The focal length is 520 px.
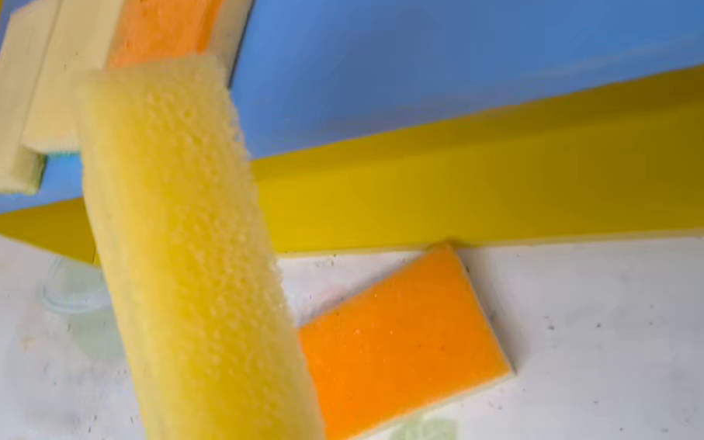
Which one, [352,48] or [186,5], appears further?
[186,5]

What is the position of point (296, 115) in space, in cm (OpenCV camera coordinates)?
(-2.2, -3.5, 19.8)

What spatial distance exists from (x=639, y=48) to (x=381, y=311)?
0.178m

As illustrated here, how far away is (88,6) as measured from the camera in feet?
0.894

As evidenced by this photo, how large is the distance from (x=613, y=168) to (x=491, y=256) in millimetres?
66

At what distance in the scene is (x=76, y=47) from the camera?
266 mm

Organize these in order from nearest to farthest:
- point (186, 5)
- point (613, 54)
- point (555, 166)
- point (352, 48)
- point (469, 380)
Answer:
point (613, 54) → point (352, 48) → point (186, 5) → point (469, 380) → point (555, 166)

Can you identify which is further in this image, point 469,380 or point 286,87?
point 469,380

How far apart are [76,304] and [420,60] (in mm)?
437

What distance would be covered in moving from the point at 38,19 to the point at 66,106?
0.092 m

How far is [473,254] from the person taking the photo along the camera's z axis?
30.1 centimetres

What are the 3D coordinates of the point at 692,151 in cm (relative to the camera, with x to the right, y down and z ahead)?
(14.2, -2.5, 26.0)

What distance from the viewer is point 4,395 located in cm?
49.5

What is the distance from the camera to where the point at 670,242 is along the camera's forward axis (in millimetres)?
262

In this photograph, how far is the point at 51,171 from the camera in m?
0.286

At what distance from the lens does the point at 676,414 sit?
239mm

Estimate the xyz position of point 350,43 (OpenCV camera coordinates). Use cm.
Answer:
(-0.3, -5.8, 19.6)

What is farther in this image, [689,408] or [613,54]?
[689,408]

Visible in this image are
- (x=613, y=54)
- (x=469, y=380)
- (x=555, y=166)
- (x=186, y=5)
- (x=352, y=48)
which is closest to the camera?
(x=613, y=54)

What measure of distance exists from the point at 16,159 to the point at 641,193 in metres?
0.321

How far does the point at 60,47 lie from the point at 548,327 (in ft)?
0.957

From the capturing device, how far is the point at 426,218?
1.016ft

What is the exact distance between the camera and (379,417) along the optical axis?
275 millimetres
